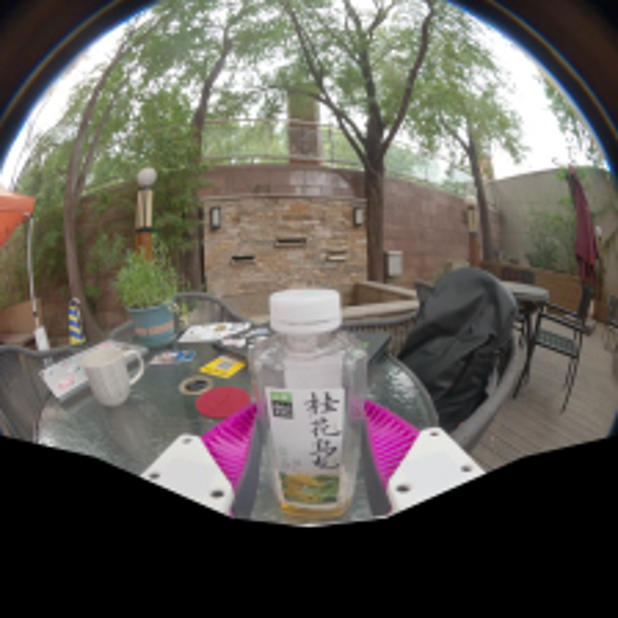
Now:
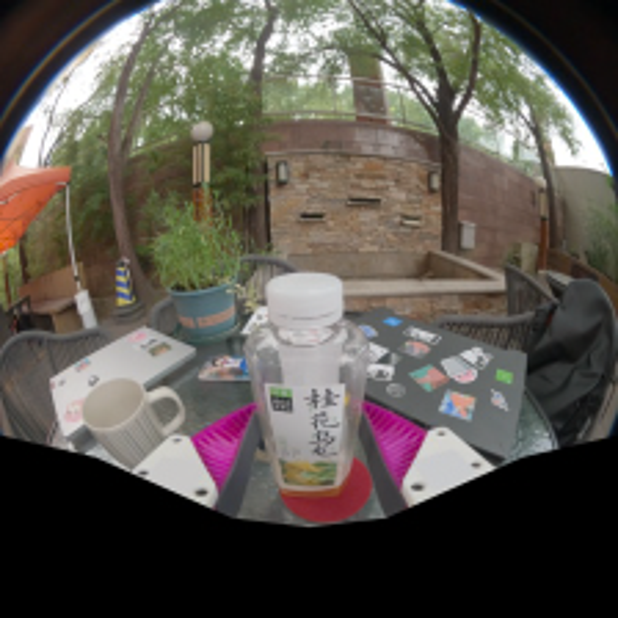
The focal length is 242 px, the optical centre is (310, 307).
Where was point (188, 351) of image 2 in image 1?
[143, 350]
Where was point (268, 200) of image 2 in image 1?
[203, 244]
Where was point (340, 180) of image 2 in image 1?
[269, 223]
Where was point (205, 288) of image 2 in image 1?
[154, 305]
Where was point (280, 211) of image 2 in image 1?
[213, 254]
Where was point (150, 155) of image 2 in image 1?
[100, 196]
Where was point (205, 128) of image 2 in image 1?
[149, 173]
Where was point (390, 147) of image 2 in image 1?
[317, 187]
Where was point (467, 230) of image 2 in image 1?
[393, 258]
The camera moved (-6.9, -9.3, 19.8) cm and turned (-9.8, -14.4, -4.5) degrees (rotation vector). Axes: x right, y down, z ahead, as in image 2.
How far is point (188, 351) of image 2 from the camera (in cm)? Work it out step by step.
In image 1: (143, 350)
Lens distortion: too large to triangulate
Depth ≈ 38.4 cm
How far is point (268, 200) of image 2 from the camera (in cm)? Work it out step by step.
In image 1: (203, 244)
Lens distortion: too large to triangulate
Depth ≈ 283.6 cm
